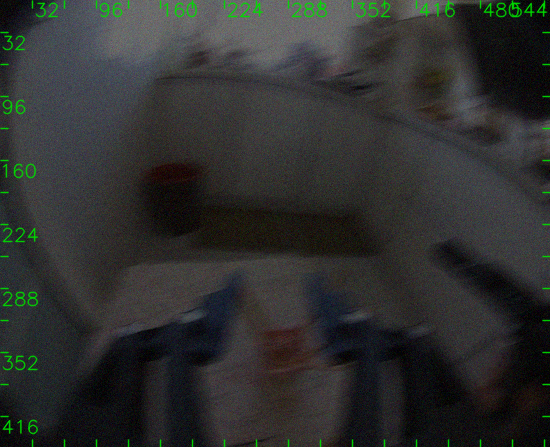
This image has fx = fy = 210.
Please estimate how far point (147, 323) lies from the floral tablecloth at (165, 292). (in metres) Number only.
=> 0.089
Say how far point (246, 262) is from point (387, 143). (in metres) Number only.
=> 0.994
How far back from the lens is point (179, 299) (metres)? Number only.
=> 0.414
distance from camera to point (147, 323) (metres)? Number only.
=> 0.347
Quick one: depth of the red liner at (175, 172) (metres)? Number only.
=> 0.963
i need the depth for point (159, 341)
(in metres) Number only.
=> 0.066
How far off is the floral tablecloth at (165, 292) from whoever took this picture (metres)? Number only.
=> 0.418
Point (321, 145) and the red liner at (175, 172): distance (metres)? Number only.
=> 0.776
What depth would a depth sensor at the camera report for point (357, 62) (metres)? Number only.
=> 1.203
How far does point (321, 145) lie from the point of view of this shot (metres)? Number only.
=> 1.067
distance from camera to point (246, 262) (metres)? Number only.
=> 0.529
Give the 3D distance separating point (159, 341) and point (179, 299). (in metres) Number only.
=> 0.402
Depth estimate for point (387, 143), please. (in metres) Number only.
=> 0.992
